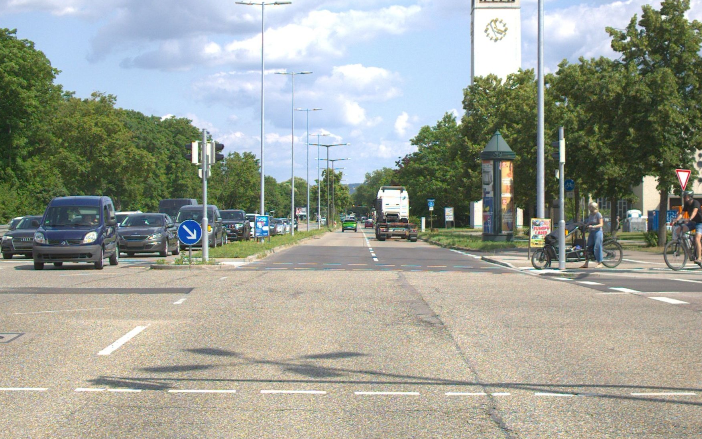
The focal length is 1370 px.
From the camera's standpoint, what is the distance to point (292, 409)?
9687 mm

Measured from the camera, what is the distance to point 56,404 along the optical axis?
970 cm

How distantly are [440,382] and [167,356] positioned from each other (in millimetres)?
2801

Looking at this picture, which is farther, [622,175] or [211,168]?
[622,175]

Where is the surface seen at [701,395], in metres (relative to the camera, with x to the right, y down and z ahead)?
(2.69, 1.34, 10.51)

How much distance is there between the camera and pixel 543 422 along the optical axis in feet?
30.1

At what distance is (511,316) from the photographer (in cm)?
1692

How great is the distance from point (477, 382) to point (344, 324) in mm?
4800

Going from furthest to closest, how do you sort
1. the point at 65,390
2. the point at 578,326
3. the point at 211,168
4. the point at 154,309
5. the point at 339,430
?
the point at 211,168 > the point at 154,309 > the point at 578,326 > the point at 65,390 > the point at 339,430

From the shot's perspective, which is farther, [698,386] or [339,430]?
[698,386]

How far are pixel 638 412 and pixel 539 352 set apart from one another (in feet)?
12.0

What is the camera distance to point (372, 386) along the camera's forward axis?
1095cm

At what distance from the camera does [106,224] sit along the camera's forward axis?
32.7 m

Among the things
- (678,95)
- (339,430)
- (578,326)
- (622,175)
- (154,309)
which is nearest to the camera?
(339,430)

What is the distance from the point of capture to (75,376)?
11.2 meters

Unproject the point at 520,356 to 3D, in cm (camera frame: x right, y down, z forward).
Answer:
(161, 129, 1301)

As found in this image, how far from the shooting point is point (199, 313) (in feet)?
56.3

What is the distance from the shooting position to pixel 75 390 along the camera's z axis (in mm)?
10371

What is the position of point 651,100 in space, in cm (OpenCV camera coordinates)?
(1208, -476, 5509)

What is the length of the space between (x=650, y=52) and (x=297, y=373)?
4522cm

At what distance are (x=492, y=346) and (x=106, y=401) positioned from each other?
16.4 feet

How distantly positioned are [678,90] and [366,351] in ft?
133

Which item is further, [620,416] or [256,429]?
[620,416]
